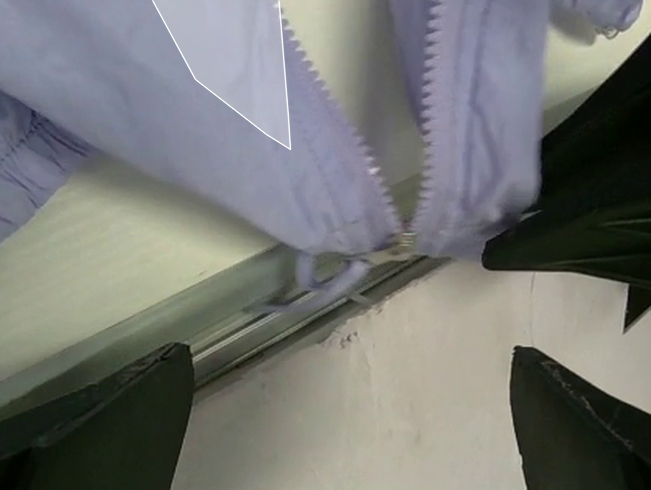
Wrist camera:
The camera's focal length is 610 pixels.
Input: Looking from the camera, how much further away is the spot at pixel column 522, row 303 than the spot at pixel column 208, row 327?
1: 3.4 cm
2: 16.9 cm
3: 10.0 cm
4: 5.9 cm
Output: 3
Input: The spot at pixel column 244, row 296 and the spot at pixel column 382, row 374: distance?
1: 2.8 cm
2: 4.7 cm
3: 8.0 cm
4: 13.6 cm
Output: 3
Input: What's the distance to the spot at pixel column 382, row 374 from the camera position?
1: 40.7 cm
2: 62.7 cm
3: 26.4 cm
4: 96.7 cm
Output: 3
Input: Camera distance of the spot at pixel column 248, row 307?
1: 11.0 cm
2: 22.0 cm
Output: 2
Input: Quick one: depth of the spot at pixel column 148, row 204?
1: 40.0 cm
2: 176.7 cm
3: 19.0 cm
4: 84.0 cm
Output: 3
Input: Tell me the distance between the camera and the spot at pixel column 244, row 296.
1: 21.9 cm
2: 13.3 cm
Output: 1
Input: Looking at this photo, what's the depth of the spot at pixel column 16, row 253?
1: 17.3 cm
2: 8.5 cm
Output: 1
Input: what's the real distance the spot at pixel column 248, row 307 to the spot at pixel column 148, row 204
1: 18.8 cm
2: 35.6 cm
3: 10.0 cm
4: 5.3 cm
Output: 4
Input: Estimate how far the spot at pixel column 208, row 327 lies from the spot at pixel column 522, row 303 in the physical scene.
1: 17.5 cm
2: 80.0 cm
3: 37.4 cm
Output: 1
